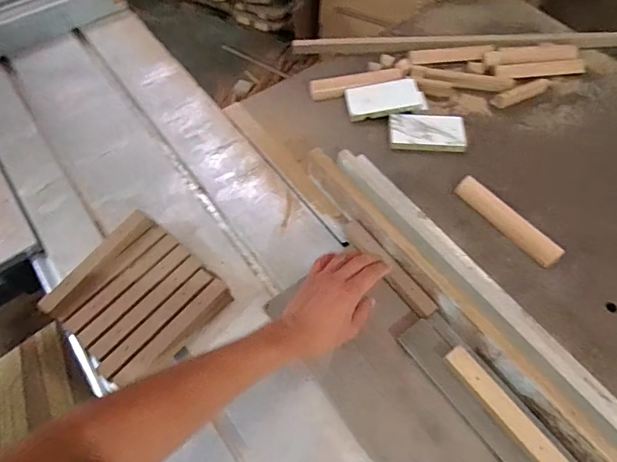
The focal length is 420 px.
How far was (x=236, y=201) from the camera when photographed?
2.220 feet

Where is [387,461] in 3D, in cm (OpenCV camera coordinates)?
(9.3, 27.2, 49.3)

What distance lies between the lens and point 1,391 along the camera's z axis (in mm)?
1363

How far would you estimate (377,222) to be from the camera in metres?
0.592

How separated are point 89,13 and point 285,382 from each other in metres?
0.847

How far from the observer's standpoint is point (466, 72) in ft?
2.630

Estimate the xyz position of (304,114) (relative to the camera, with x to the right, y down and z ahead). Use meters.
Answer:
(-0.007, -0.211, 0.759)

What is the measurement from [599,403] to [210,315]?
0.469 metres

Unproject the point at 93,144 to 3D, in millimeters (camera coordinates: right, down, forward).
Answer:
(-360, -145, 710)

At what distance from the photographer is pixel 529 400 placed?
0.501 metres

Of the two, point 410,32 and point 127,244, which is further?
point 410,32

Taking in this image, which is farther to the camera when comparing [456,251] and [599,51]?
[599,51]

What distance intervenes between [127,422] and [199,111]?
1.873 ft

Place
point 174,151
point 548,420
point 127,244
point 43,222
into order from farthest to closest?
point 174,151
point 43,222
point 127,244
point 548,420

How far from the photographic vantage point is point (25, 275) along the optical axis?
0.676 metres

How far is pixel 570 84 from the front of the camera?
31.57 inches

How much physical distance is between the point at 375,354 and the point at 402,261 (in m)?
0.132

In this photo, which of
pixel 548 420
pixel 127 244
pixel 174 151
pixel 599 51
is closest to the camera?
pixel 548 420

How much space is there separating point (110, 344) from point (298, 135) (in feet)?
1.440

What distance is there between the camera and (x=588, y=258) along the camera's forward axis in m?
0.633

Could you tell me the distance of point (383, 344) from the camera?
0.545 m

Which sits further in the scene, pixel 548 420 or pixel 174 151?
pixel 174 151

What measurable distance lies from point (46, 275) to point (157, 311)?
22.8 cm
